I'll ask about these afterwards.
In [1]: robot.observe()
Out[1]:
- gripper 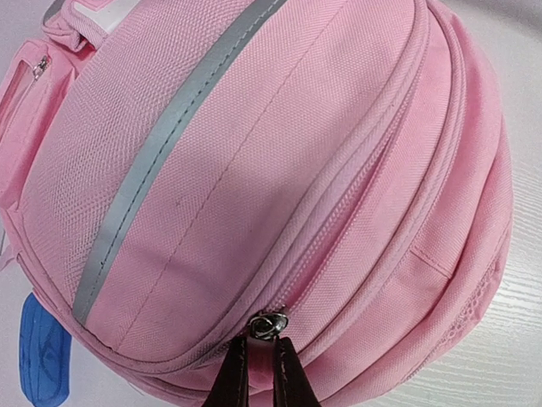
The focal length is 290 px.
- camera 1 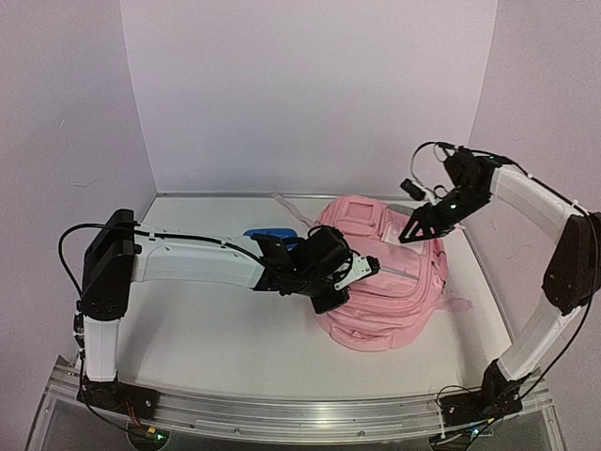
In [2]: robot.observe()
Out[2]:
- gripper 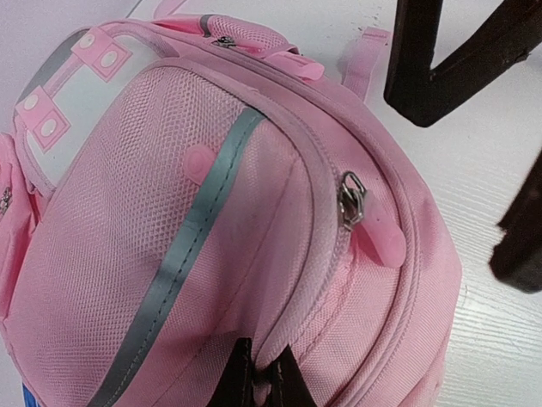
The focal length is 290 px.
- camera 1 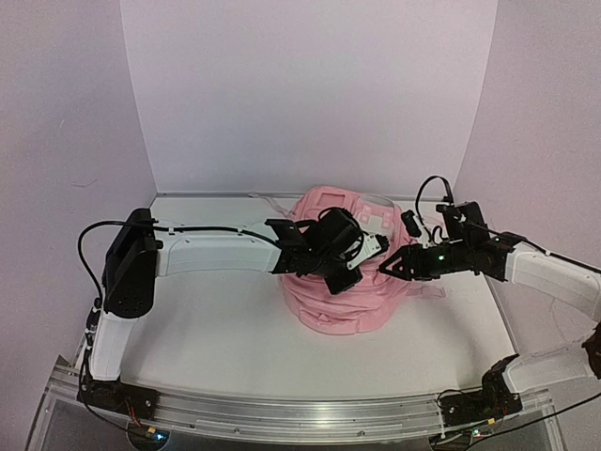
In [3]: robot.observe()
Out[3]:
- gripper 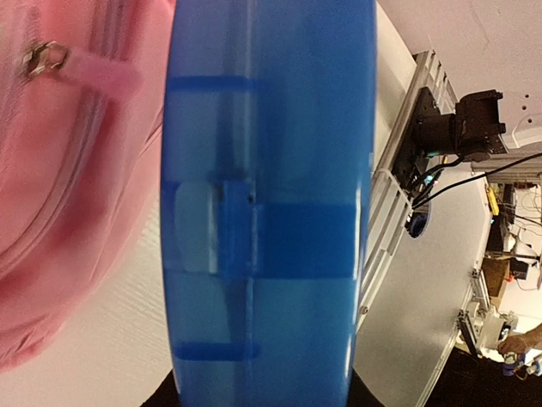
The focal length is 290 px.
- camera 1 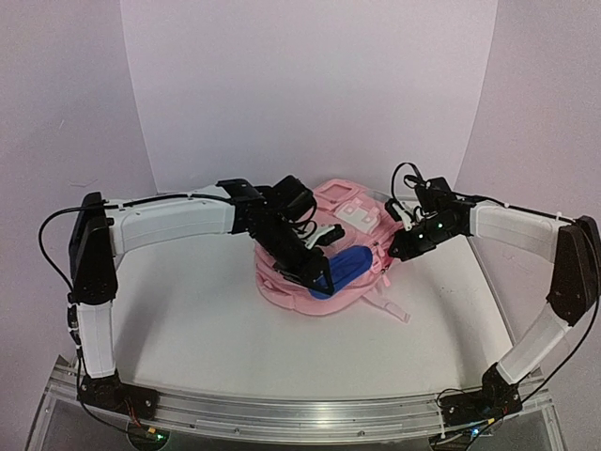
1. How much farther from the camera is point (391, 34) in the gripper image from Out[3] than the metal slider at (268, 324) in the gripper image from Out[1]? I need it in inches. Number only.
12.9
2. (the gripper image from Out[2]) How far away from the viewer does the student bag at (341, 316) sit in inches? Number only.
3.5
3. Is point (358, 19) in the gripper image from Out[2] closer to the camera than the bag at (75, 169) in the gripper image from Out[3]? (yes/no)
no
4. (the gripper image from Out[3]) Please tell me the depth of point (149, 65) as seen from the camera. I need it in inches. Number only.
8.1
